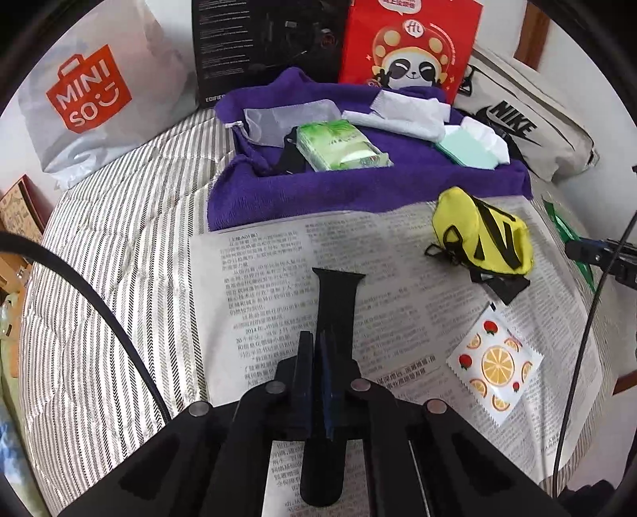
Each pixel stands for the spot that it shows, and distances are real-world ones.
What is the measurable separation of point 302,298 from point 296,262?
23 millimetres

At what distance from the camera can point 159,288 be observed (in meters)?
0.136

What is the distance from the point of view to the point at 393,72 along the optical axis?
264 mm

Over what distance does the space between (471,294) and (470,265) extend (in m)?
0.021

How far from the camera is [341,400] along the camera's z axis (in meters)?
0.070

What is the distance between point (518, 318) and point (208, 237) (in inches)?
9.20

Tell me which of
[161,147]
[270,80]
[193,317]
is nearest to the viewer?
[193,317]

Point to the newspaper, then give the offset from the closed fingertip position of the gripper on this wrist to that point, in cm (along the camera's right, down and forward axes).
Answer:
(258, 278), offset (-3.2, -3.3, 0.9)

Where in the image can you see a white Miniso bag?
[91,92]

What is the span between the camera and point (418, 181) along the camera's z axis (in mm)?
164

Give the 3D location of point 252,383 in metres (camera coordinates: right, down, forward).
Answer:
(-0.031, 0.054, 0.111)

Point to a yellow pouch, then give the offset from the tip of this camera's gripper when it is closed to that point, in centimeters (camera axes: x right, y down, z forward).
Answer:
(484,235), offset (13.7, -6.8, 3.1)

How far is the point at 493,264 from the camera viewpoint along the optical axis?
0.150m

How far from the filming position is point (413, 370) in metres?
0.122

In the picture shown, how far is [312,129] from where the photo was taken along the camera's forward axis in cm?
18.1

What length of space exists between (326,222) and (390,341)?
0.288 feet

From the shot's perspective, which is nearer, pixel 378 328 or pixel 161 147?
pixel 378 328

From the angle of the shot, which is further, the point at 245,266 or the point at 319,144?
the point at 319,144

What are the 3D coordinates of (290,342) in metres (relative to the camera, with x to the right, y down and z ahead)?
(-0.012, 0.035, 0.124)

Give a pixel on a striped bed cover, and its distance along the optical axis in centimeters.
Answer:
[119,255], 14.6 centimeters

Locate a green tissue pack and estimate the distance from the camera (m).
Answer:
(340,145), 0.167 m

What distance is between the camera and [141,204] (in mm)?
172

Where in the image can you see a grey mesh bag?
(278, 119)
